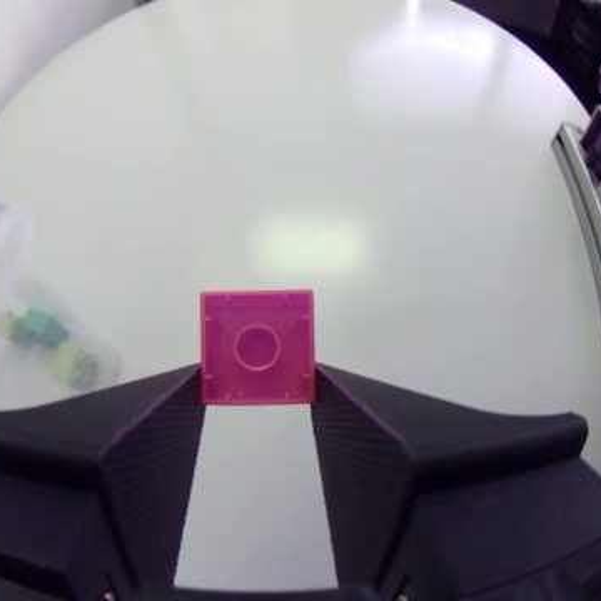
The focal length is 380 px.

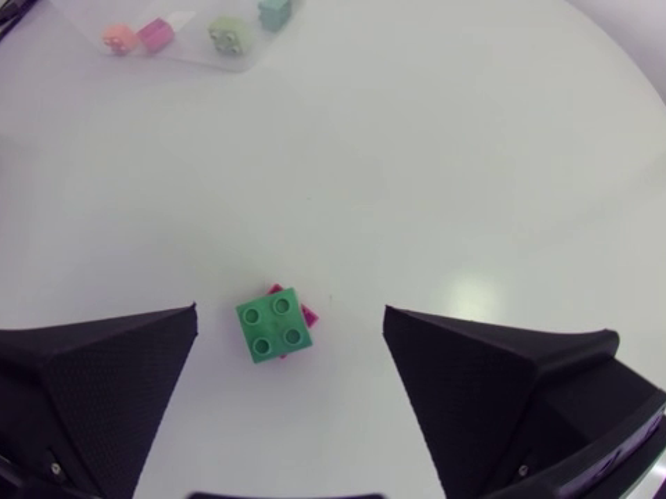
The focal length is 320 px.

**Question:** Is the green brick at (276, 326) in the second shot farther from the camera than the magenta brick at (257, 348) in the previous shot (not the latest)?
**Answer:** Yep.

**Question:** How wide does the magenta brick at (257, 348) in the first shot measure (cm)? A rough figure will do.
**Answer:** About 3 cm.

